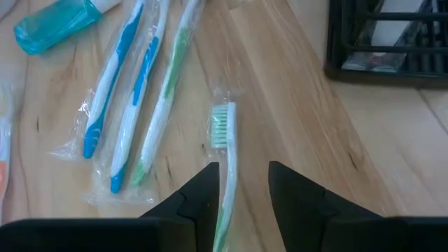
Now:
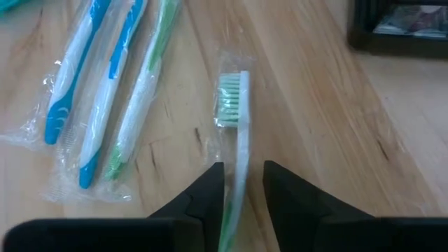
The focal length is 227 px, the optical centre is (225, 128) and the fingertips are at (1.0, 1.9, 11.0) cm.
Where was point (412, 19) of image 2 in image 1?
[368, 60]
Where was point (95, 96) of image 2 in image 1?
[122, 119]
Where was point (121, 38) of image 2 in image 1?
[141, 71]
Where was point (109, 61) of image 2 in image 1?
[132, 91]
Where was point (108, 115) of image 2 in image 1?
[133, 135]
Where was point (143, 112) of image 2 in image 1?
[160, 132]
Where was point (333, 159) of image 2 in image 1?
[313, 168]
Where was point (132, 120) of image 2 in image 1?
[152, 138]
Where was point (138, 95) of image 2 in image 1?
[156, 119]
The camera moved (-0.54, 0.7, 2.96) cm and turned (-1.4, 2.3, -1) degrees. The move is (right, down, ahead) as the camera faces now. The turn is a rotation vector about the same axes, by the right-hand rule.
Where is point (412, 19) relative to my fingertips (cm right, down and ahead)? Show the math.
Same point in image 1: (368, 60)
Lens distortion: small
With the camera's turn undone = (368, 60) rotated by (1.4, -2.3, 1) degrees = (358, 58)
Disparity in x = 358 - 412 = -54 px
Pixels from centre = 358 - 225 = 133 px
Depth = (focal length * move right - pixels from centre * move ahead) / disparity = (227 * (-0.54) - 133 * 2.96) / (-54) = (-122.58 - 393.68) / (-54) = -516.26 / (-54) = 9.6 cm
Right of the camera = (x - centre x) * depth / focal length = (412 - 225) * 9.6 / 227 = 7.9 cm
Down from the camera = (y - centre y) * depth / focal length = (19 - 128) * 9.6 / 227 = -4.6 cm
Offset = (right, down, depth) - fingertips = (7.9, -4.6, 9.6) - (1.0, 1.9, 11.0) = (6.9, -6.5, -1.4) cm
Between the fingers? no
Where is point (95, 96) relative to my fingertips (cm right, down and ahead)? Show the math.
Same point in image 1: (122, 119)
Lens distortion: small
With the camera's turn undone = (122, 119) rotated by (1.4, -2.3, 1) degrees = (111, 111)
Disparity in x = 111 - 95 = 16 px
Pixels from centre = 111 - 225 = -114 px
Depth = (focal length * move right - pixels from centre * move ahead) / disparity = (227 * (-0.54) - (-114) * 2.96) / 16 = (-122.58 - (-337.44)) / 16 = 214.86 / 16 = 13.4 cm
Right of the camera = (x - centre x) * depth / focal length = (95 - 225) * 13.4 / 227 = -7.7 cm
Down from the camera = (y - centre y) * depth / focal length = (96 - 128) * 13.4 / 227 = -1.9 cm
Offset = (right, down, depth) - fingertips = (-7.7, -1.9, 13.4) - (1.0, 1.9, 11.0) = (-8.7, -3.8, 2.4) cm
Between the fingers? no
